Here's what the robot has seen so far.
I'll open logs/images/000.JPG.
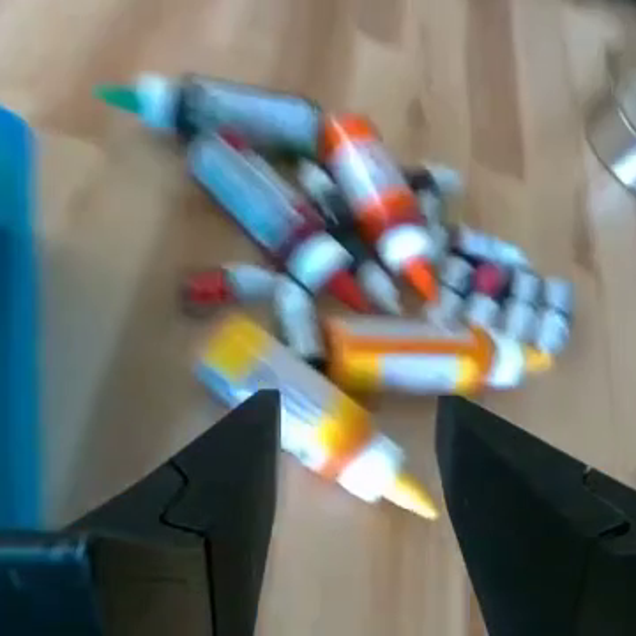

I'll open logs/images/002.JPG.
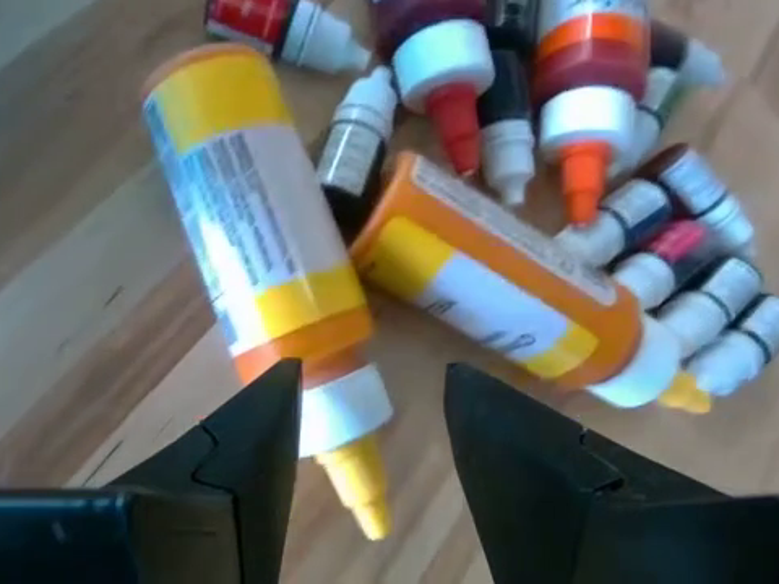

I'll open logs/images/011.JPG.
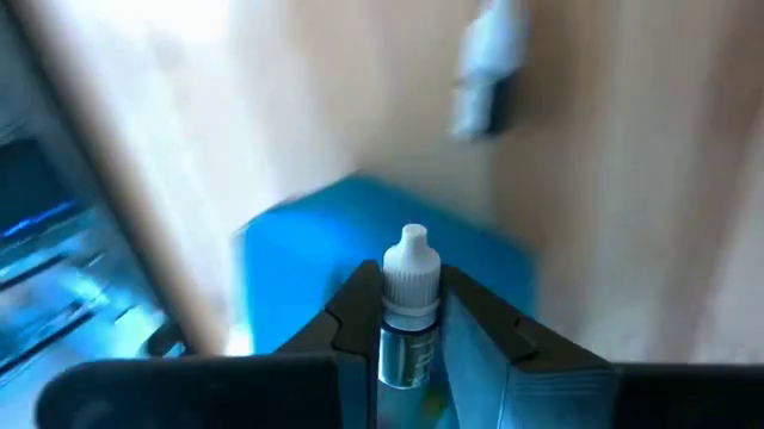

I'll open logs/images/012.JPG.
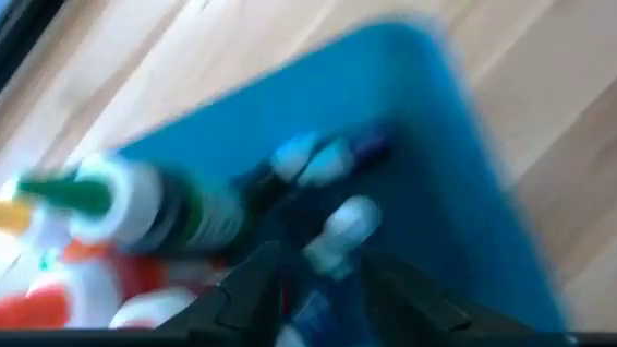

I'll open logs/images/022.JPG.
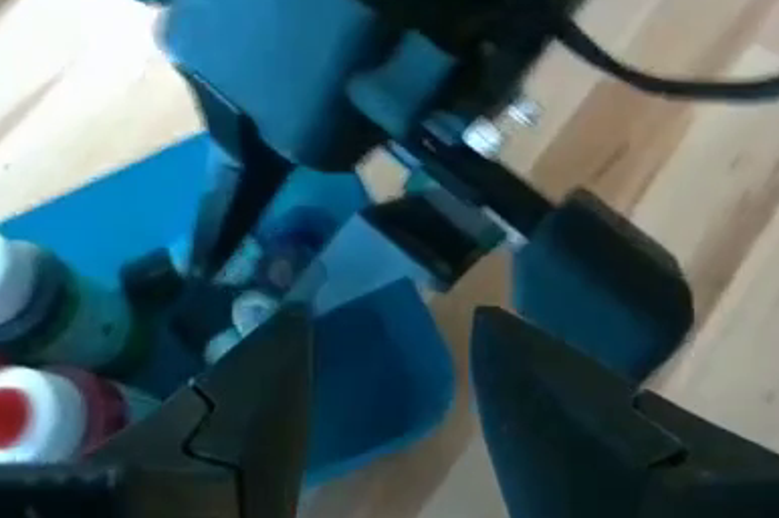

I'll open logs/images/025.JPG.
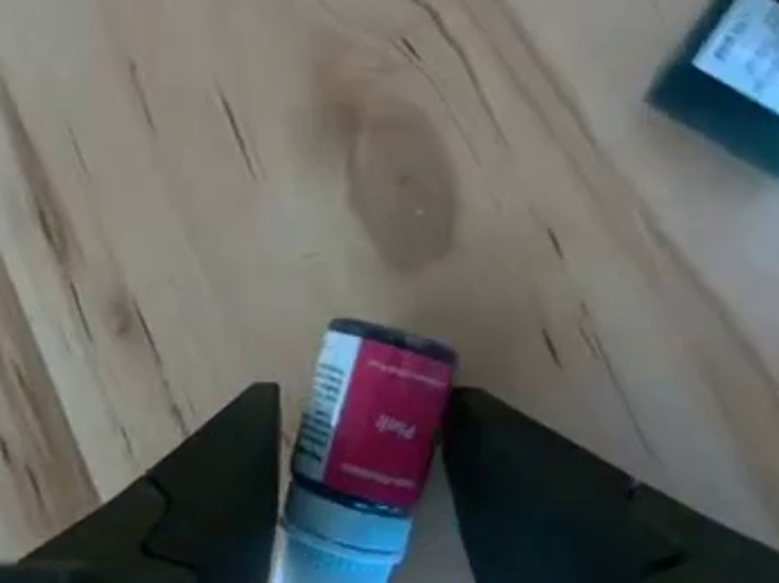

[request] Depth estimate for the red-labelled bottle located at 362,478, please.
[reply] 0.09 m
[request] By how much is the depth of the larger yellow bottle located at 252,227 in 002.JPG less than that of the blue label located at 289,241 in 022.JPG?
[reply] 0.14 m
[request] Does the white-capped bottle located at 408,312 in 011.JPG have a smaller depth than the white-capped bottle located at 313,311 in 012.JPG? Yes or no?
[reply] Yes
